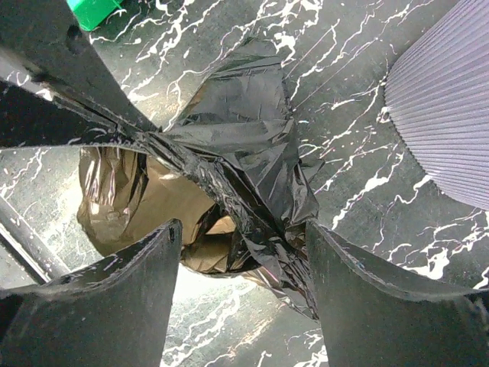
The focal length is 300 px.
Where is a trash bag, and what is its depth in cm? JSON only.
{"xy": [223, 172], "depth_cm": 13.0}
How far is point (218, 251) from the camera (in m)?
0.18
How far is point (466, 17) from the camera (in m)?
0.19
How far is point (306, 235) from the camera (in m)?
0.14
